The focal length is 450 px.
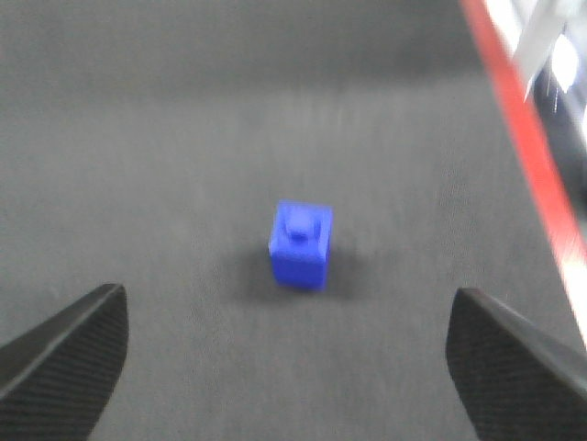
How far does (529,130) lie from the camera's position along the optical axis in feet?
1.641

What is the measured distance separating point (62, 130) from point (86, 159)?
54 mm

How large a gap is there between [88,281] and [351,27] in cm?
43.7

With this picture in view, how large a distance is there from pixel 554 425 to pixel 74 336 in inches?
3.58

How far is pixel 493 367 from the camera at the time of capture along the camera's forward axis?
0.098 meters

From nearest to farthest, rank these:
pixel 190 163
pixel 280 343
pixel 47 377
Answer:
pixel 47 377 → pixel 280 343 → pixel 190 163

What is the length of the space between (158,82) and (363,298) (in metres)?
0.356

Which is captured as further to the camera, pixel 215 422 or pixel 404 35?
pixel 404 35

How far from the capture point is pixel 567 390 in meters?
0.075

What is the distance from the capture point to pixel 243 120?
519mm

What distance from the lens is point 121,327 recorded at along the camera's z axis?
0.115m

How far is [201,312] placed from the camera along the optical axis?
0.409 metres

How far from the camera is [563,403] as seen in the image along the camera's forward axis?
7.6cm

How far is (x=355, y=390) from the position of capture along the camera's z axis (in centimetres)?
37.3

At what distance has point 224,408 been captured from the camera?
0.369 meters

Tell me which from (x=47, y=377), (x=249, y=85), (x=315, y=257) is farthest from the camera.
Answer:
(x=249, y=85)

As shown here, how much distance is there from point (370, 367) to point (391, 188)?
7.08 inches

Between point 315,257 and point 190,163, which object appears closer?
point 315,257

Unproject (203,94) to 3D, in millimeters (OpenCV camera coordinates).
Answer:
(-108, -133, 541)

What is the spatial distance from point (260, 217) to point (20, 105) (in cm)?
32.7

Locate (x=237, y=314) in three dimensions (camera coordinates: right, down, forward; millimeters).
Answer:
(-51, 98, 407)

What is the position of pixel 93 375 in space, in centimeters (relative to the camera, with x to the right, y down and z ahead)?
(-4.4, 3.7, 10.1)

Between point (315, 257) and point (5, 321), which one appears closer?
point (315, 257)
